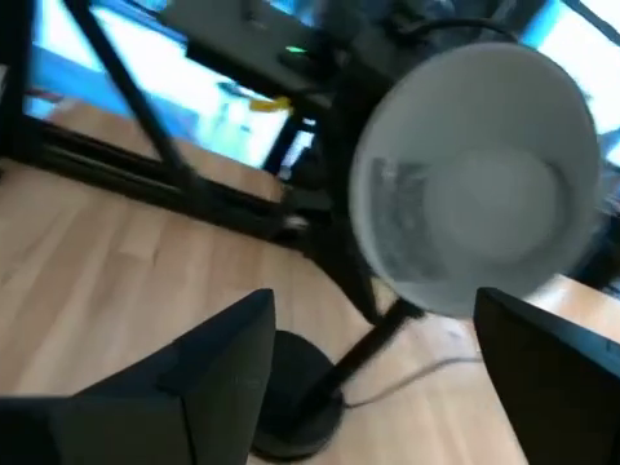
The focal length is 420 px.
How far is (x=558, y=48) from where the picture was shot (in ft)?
9.850

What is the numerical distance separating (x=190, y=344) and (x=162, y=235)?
0.459 m

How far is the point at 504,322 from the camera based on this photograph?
87 mm

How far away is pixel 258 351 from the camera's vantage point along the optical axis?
0.300ft

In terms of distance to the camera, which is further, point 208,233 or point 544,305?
point 544,305

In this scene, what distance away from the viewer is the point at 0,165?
1.557 ft

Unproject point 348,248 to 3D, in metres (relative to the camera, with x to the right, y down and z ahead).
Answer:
(0.029, 0.012, 0.314)

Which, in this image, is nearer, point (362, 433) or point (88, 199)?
point (362, 433)

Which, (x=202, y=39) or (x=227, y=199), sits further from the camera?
(x=202, y=39)

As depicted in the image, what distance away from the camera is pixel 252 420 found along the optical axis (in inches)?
3.48

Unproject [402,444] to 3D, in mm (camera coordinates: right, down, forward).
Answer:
(99, 226, 437)

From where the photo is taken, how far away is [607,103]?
121.56 inches

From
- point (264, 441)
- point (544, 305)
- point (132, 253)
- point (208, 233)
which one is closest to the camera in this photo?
point (264, 441)

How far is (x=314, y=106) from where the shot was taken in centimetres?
80.8

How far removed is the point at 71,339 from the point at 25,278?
0.075 m

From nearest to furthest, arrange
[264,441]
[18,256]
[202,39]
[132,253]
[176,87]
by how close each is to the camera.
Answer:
[264,441]
[18,256]
[132,253]
[202,39]
[176,87]

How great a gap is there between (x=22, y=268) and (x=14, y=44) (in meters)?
0.213

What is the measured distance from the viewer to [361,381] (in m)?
0.477

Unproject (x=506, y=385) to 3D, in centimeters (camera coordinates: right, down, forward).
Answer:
(4.2, 3.3, 8.7)

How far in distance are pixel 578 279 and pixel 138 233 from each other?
134.9cm

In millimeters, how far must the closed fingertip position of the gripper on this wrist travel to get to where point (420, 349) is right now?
502

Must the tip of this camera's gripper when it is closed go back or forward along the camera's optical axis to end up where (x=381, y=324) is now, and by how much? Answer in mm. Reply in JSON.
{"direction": "forward", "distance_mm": 195}

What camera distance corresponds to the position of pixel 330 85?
2.806 ft

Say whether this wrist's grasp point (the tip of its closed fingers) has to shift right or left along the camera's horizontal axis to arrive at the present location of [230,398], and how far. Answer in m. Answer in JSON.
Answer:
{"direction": "left", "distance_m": 0.032}

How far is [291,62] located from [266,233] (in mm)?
431

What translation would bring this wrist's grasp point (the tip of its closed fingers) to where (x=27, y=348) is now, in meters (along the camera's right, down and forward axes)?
(-0.242, 0.072, 0.238)

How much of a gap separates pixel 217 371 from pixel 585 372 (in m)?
0.059
